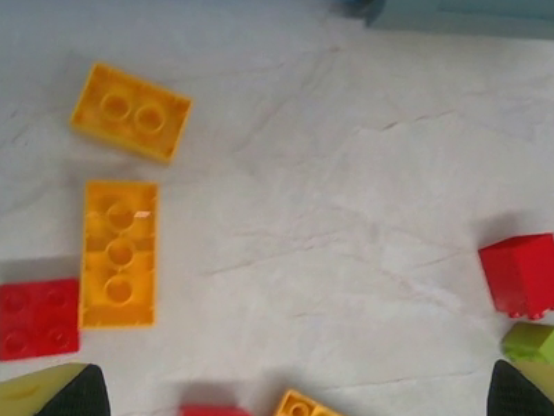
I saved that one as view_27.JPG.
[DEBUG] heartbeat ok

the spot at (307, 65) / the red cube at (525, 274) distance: 16.6cm
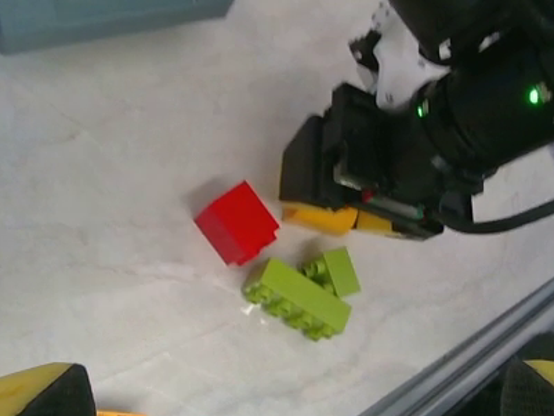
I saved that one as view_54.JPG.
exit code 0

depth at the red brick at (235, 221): 33.4cm
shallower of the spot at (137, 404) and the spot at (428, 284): the spot at (137, 404)
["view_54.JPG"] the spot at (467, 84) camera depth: 24.9cm
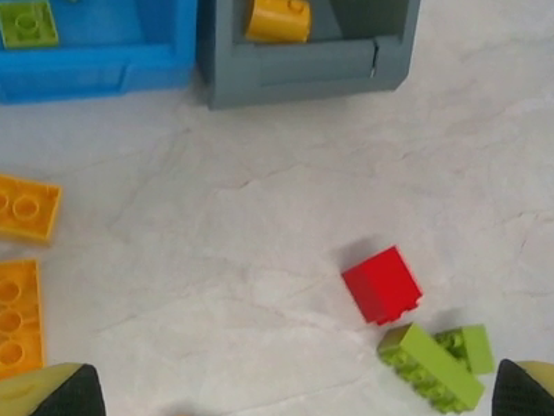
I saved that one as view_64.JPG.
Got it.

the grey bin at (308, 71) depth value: 36.4cm
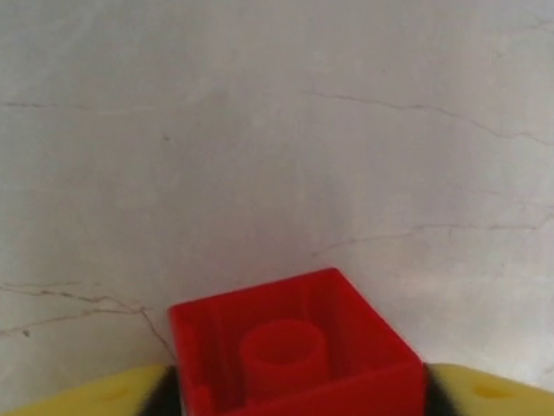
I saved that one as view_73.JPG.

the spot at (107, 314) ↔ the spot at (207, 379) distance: 2.0cm
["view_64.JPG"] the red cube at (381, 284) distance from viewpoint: 35.1cm
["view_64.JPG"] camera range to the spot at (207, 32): 32.9cm
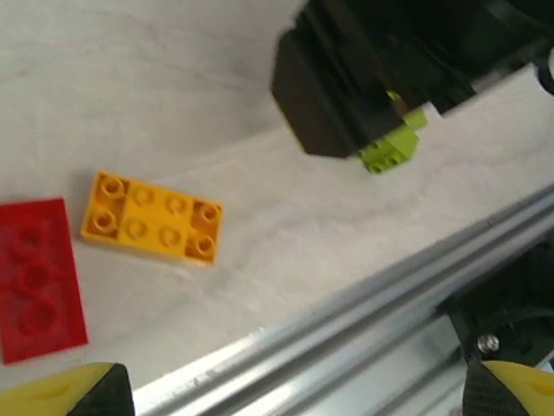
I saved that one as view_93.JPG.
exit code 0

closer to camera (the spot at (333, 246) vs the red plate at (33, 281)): the red plate at (33, 281)
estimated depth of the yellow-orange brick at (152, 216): 25.5cm
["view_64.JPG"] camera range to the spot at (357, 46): 37.3cm
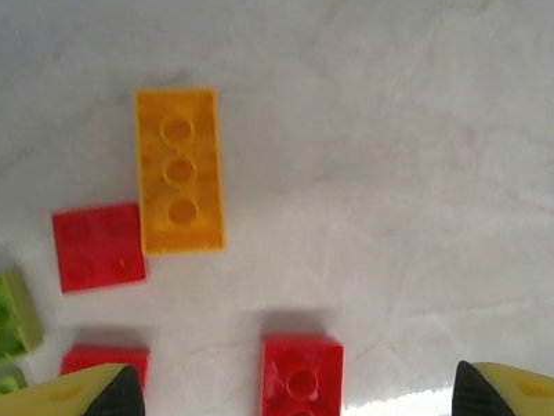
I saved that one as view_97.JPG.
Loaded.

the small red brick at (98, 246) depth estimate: 20.8cm
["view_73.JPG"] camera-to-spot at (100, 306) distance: 9.0cm
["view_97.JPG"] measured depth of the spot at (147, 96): 20.9cm
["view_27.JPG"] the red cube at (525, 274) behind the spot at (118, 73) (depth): 4.8cm
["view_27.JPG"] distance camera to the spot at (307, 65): 30.0cm
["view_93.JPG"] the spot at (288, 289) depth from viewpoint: 30.1cm
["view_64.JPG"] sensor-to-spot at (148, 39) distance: 38.2cm
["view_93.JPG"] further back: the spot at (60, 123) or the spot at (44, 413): the spot at (60, 123)
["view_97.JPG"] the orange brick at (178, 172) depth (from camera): 21.2cm
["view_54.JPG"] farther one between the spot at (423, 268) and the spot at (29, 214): the spot at (423, 268)
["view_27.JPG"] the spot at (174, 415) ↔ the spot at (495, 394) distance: 20.0cm
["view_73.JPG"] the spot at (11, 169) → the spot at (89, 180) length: 1.1cm
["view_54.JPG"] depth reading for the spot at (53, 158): 32.8cm
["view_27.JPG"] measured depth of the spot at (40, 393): 7.9cm
